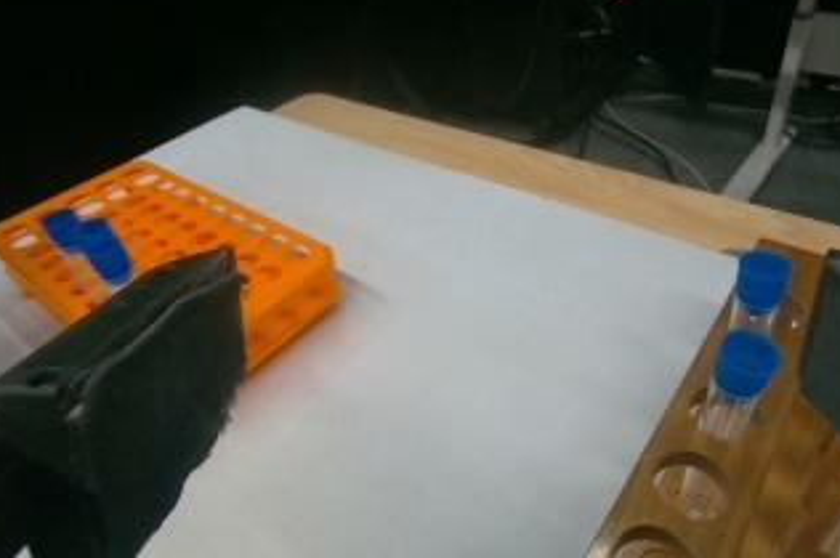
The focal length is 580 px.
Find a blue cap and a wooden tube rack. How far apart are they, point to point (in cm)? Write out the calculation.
Blue cap: at (750, 360), depth ≈ 16.5 cm
Wooden tube rack: at (777, 479), depth ≈ 17.9 cm
Gap in the image plane ≈ 4.3 cm
Depth gap = 17.9 − 16.5 = 1.4 cm
Distance = √(gap in the image plane² + depth gap²) = √(4.3² + 1.4²) = 4.5 cm
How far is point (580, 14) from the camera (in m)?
1.802
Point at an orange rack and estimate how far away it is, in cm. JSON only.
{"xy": [174, 219], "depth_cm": 40.4}
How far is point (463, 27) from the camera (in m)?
1.569
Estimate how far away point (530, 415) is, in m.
0.301
